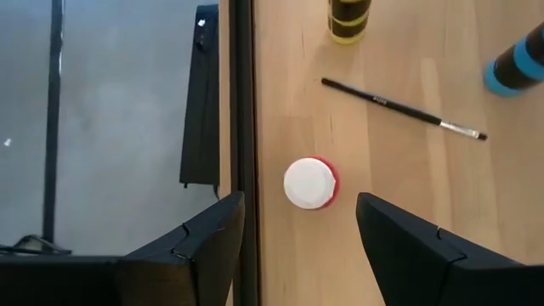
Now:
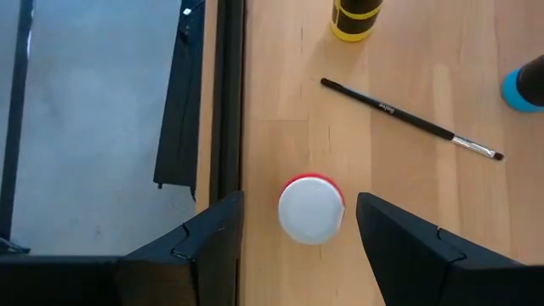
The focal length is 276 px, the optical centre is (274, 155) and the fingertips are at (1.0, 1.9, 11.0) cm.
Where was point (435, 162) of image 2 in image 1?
[426, 146]
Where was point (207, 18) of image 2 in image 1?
[221, 29]
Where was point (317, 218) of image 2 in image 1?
[313, 186]
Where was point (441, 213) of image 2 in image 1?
[434, 193]
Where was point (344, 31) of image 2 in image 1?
[339, 36]
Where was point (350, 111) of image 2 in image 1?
[348, 106]
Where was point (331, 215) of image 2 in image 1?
[323, 184]
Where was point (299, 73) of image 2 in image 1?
[303, 75]
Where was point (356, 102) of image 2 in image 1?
[353, 97]
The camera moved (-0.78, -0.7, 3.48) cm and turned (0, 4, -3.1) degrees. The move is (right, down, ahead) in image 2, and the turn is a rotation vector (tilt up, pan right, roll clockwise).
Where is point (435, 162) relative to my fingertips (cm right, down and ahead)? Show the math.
Same point in image 1: (426, 146)
Lens distortion: small
Corrected for the turn = (426, 146) rotated by (0, -4, 3.1) degrees = (402, 154)
Parallax in x = 402 − 435 = -33 px
Pixels from centre = 402 − 274 = 128 px
Depth = (focal length × move right − pixels from centre × move ahead) / parallax = (276 × (-0.78) − 128 × 3.48) / (-33) = (-215.28 − 445.44) / (-33) = -660.72 / (-33) = 20.0 cm
Right of the camera = (x − centre x) × depth / focal length = (435 − 274) × 20.0 / 276 = 11.7 cm
Down from the camera = (y − centre y) × depth / focal length = (162 − 155) × 20.0 / 276 = 0.5 cm
Offset = (right, down, depth) − fingertips = (11.7, 0.5, 20.0) − (1.0, 1.9, 11.0) = (10.7, -1.4, 9.0) cm
Between the fingers? no
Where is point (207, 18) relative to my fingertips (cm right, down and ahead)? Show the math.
Same point in image 1: (221, 29)
Lens distortion: small
Corrected for the turn = (221, 29) rotated by (0, -4, 3.1) degrees = (208, 24)
Parallax in y = 24 − 18 = 6 px, too small to triangulate
Depth ≈ 22.3 cm
Right of the camera = (x − centre x) × depth / focal length = (207 − 274) × 22.3 / 276 = -5.4 cm
Down from the camera = (y − centre y) × depth / focal length = (18 − 155) × 22.3 / 276 = -11.1 cm
Offset = (right, down, depth) − fingertips = (-5.4, -11.1, 22.3) − (1.0, 1.9, 11.0) = (-6.4, -13.0, 11.3) cm
Between the fingers? no
